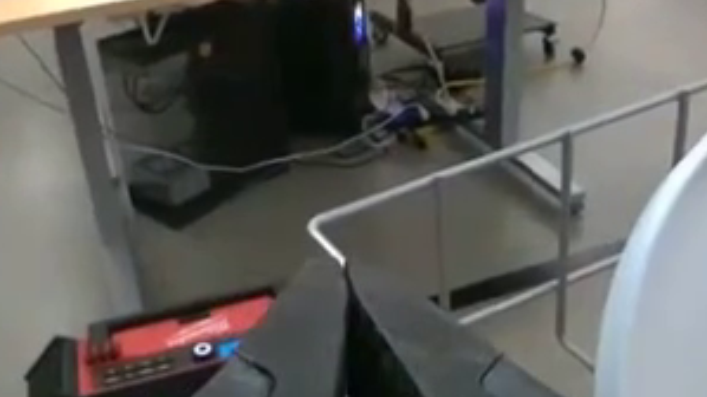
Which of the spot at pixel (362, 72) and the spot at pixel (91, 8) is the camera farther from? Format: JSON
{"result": "spot at pixel (362, 72)"}
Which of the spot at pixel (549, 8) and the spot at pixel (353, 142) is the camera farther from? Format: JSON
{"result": "spot at pixel (549, 8)"}
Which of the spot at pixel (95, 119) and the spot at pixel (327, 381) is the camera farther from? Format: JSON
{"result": "spot at pixel (95, 119)"}
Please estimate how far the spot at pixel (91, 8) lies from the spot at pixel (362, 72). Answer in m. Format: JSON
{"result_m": 1.28}
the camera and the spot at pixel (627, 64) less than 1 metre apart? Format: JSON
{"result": false}
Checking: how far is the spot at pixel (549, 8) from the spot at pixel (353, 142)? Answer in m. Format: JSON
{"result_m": 1.50}
